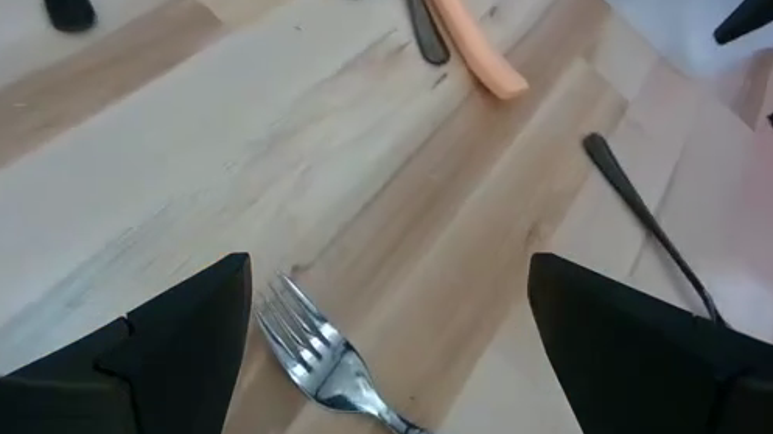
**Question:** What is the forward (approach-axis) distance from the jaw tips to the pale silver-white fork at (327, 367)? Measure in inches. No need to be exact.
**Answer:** 2 in ahead.

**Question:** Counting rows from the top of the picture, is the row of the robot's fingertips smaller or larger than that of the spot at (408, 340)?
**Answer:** The row number is smaller for the robot's fingertips.

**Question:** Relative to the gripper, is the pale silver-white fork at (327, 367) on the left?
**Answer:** yes

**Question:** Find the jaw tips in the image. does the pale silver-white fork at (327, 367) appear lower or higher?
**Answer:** The pale silver-white fork at (327, 367) is lower in the image.

